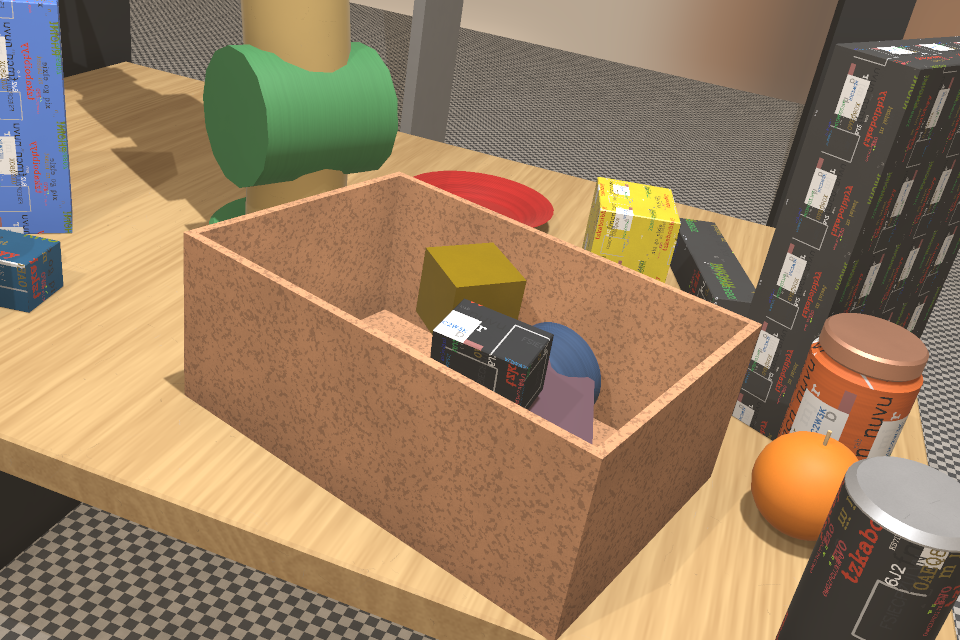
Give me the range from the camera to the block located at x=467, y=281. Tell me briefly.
22.7 inches or so.
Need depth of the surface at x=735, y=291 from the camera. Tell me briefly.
About 31.7 inches from the camera.
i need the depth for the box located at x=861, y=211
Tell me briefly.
Roughly 23.2 inches from the viewpoint.
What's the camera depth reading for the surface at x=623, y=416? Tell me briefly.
It's 25.5 inches away.
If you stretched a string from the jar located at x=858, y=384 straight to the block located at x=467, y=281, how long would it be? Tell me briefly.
Estimated: 10.0 inches.
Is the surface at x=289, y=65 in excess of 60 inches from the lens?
No
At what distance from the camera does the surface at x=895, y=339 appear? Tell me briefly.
Around 23.5 inches.
